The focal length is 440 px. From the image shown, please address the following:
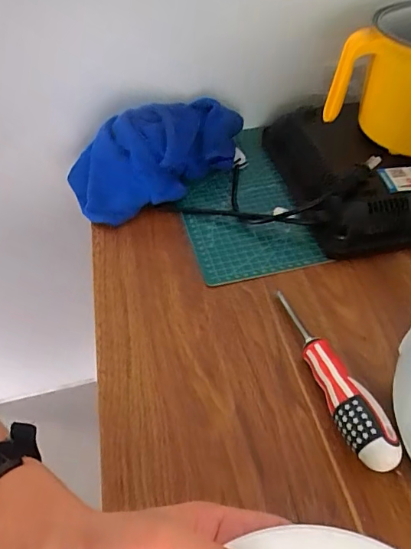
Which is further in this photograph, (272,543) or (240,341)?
(240,341)

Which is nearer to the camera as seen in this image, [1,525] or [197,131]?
[1,525]

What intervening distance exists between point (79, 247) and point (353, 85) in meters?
0.521

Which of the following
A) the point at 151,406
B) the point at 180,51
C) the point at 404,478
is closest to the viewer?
the point at 404,478

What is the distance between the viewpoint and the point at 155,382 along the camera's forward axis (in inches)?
15.56

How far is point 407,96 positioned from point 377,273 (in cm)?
18.9

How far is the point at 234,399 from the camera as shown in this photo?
0.382 m

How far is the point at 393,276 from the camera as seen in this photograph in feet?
1.570

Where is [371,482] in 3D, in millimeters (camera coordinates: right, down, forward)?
(123, 154, 329)

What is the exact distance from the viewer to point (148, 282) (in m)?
0.486

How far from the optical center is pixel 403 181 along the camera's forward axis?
495 millimetres

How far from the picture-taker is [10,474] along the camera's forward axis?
0.309 meters

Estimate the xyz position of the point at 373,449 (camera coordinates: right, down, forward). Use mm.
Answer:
(120, 125, 317)

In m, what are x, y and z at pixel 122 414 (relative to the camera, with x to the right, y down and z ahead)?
(-0.071, 0.119, 0.378)

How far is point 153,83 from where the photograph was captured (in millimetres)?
830

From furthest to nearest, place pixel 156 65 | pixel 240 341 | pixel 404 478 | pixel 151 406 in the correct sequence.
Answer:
pixel 156 65, pixel 240 341, pixel 151 406, pixel 404 478

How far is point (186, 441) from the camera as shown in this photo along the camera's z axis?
35.6 cm

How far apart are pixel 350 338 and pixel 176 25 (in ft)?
1.489

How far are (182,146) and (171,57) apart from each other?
0.240 m

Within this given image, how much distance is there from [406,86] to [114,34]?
1.472ft

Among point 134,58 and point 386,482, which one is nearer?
point 386,482

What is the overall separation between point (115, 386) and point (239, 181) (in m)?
0.331

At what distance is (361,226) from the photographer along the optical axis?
495mm
